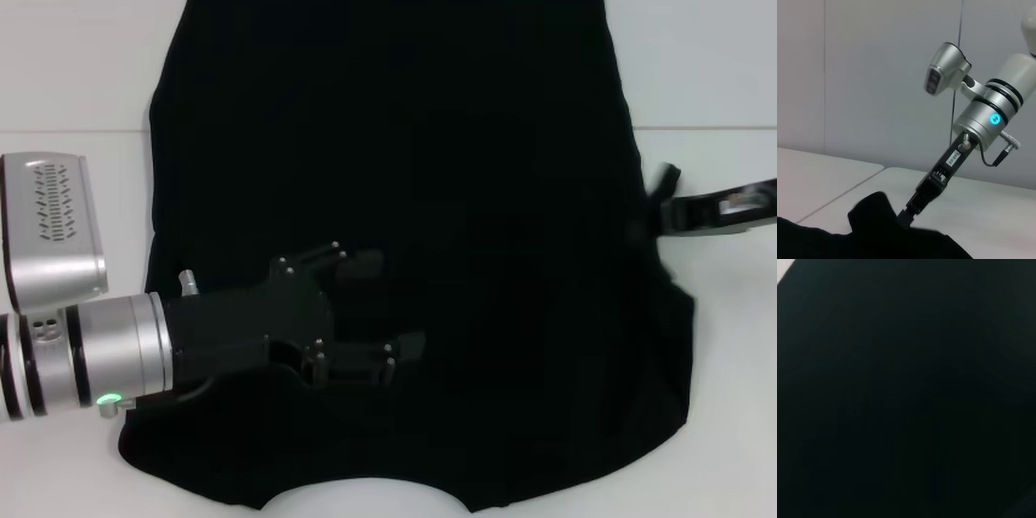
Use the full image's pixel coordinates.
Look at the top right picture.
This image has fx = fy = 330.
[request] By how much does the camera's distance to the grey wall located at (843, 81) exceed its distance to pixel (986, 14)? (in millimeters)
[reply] ~146 millimetres
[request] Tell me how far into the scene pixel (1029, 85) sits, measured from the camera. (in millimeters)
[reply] ~479 millimetres
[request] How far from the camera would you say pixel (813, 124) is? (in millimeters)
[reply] ~978 millimetres
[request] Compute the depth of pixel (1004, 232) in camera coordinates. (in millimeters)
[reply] ~559 millimetres
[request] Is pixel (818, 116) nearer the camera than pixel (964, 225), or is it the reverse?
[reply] pixel (964, 225)
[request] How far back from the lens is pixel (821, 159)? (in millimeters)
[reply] ~915 millimetres
